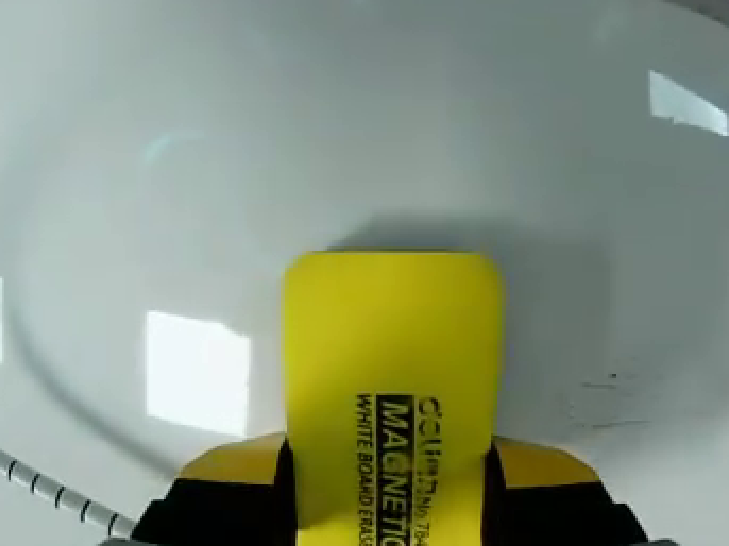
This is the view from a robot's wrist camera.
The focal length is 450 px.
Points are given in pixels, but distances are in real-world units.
point-to-point distance pixel <156, 179>–pixel <466, 489>:
123 mm
camera-to-pixel <708, 149> distance:
113 mm
estimated 3D distance, pixel <117, 389> to pixel <657, 192>:
187 mm
pixel <453, 413> ↔ pixel <708, 149> distance:
121 mm
closer: pixel <657, 192> or pixel <466, 489>:
Pixel <466, 489>
depth reading for pixel <606, 326>:
119 mm
shallower of pixel <453, 413> and pixel <117, 389>:
Pixel <453, 413>
